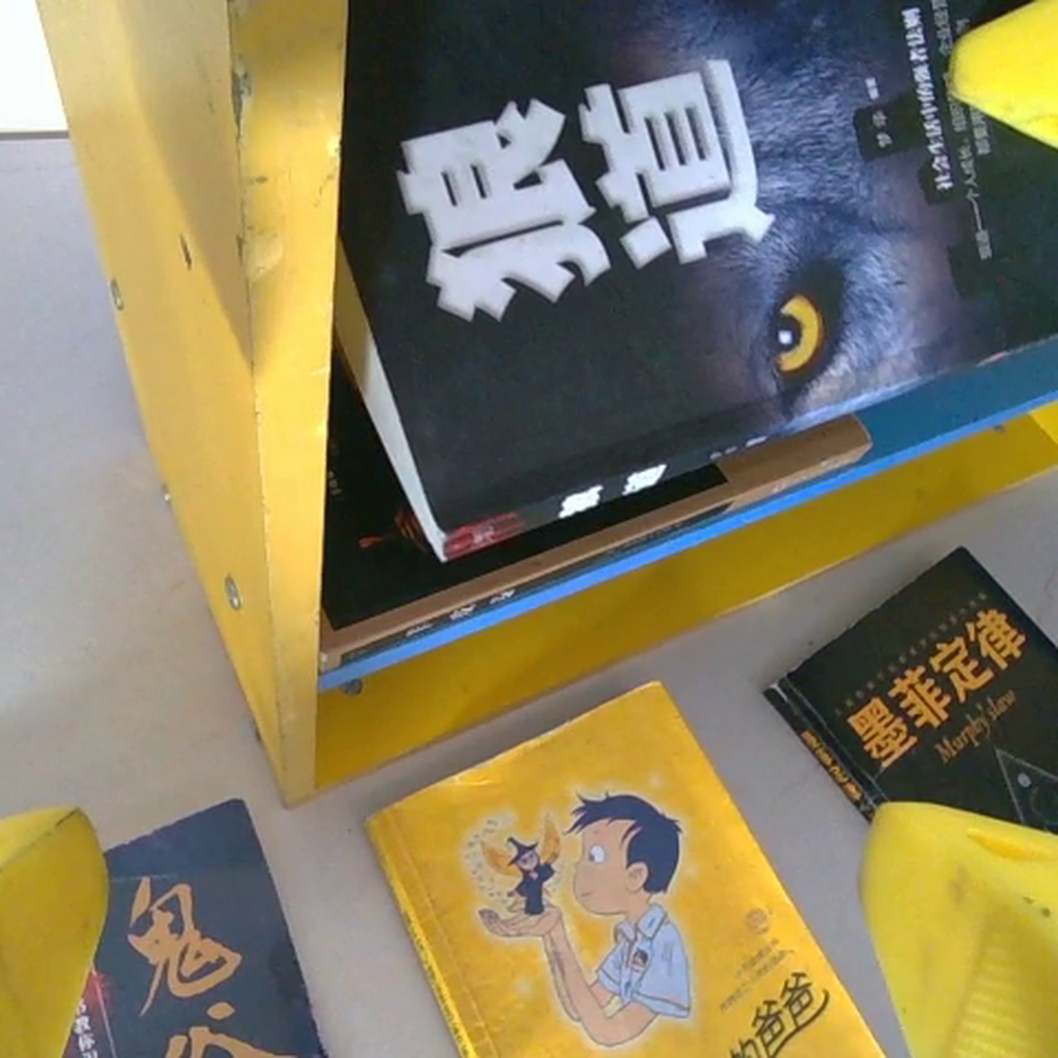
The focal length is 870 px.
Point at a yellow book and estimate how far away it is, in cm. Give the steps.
Position in the image: (596, 904)
Edges: (448, 1020), (771, 867)
Apparent size = √((771 − 448)² + (1020 − 867)²) = 357 px
Real size ≈ 14.5 cm
Distance = focal length × real size ÷ apparent size = 870 × 14.5 ÷ 357 = 35.3 cm
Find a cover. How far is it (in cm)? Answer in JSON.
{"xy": [944, 699], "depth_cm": 41.8}
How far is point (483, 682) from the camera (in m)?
0.39
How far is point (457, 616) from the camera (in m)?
0.26
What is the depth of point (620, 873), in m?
0.35
